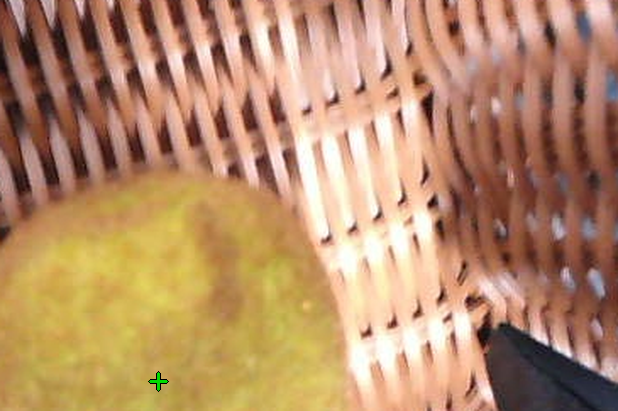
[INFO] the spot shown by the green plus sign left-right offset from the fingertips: Left 0.7 centimetres
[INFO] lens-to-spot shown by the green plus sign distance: 9.7 centimetres
